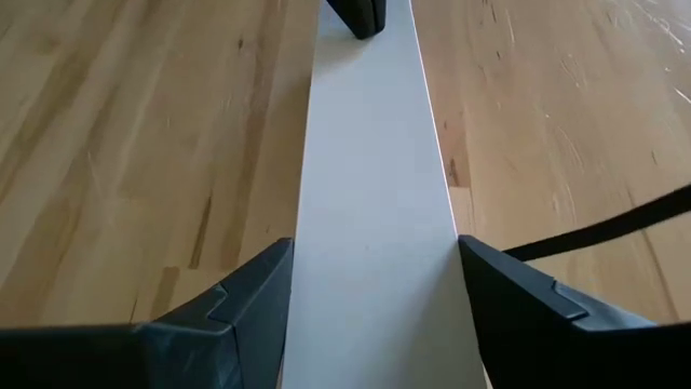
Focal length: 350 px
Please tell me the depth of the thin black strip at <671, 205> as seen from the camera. Its depth is about 191 mm.
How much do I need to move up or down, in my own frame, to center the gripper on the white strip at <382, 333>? Shift 7 mm down to line up.
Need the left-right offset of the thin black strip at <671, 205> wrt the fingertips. Just about 168 mm to the right.
